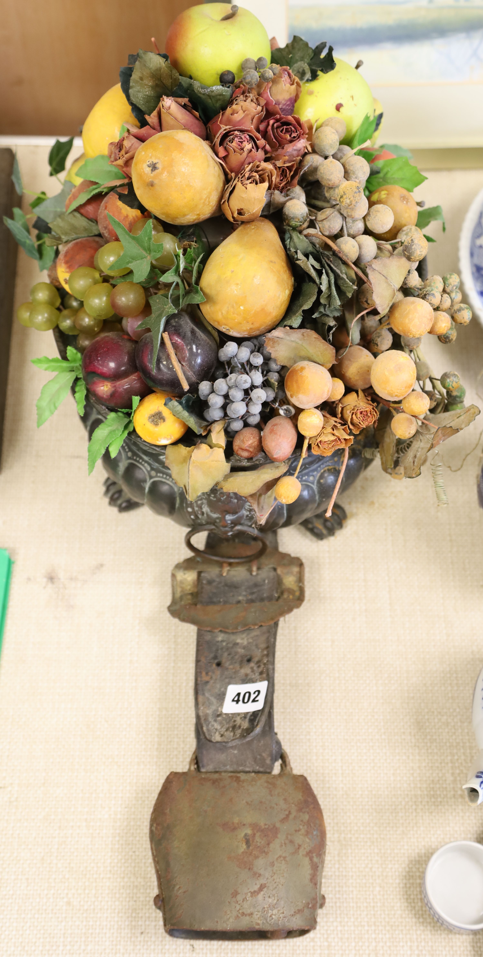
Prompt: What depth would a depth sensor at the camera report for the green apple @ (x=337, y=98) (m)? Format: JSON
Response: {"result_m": 0.679}

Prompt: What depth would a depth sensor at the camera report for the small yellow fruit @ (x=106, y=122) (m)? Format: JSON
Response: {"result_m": 0.700}

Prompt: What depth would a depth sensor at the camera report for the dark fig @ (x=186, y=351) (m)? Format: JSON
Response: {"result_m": 0.617}

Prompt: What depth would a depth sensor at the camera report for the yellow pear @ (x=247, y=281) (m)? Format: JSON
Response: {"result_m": 0.605}

